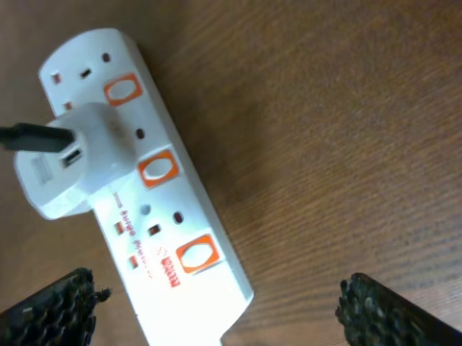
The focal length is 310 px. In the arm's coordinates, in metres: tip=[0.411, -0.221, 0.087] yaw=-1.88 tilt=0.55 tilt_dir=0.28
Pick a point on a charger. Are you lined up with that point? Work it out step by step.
Charger: at (63, 177)
Going straight down, the gripper lands at: (276, 234)
Error right in the image: about -0.102 m
Error up in the image: about 0.033 m
Image right, in the arm's axes = (cos(yaw), sin(yaw)) = (cos(-1.88), sin(-1.88)) = (-0.304, -0.953)
Image up, in the arm's axes = (-sin(yaw), cos(yaw)) = (0.953, -0.304)
Move = error right * image right + error up * image up = -0.102 * (-0.304, -0.953) + 0.033 * (0.953, -0.304) = (0.062, 0.087) m
New position = tip + move = (0.411, -0.221) + (0.062, 0.087) = (0.473, -0.134) m
Distance to move = sqrt(0.062^2 + 0.087^2) = 0.107 m
Lined up (within 0.02 m)? 0.107 >= 0.02, so no
